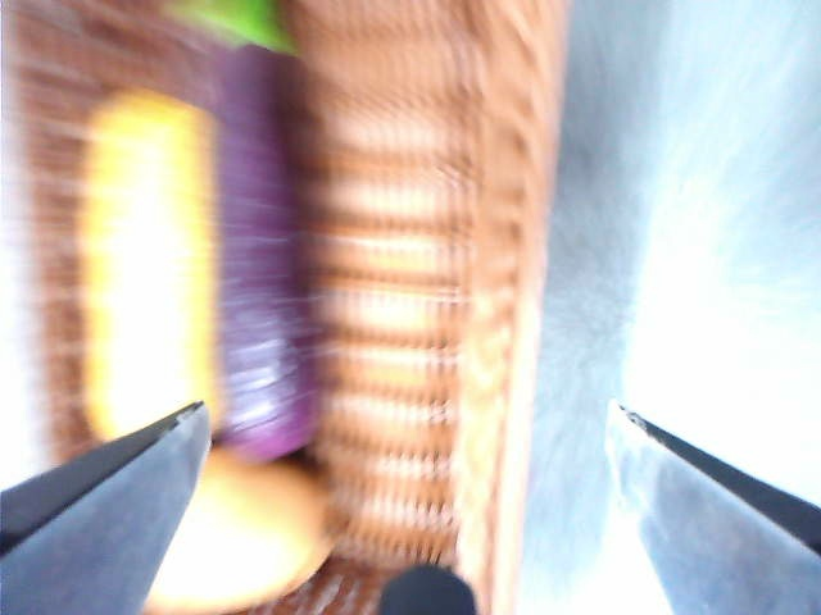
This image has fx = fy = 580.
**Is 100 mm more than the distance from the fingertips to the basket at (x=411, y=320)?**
yes

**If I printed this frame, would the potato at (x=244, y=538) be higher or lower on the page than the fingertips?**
lower

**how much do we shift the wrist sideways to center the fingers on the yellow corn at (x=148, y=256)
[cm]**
9.6 cm left

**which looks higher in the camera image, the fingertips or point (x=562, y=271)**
point (x=562, y=271)

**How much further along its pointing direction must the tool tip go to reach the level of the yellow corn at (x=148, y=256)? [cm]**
8.2 cm

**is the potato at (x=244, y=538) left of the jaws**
yes

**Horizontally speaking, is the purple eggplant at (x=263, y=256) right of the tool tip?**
no

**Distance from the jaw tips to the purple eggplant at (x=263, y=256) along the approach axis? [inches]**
2.7 in

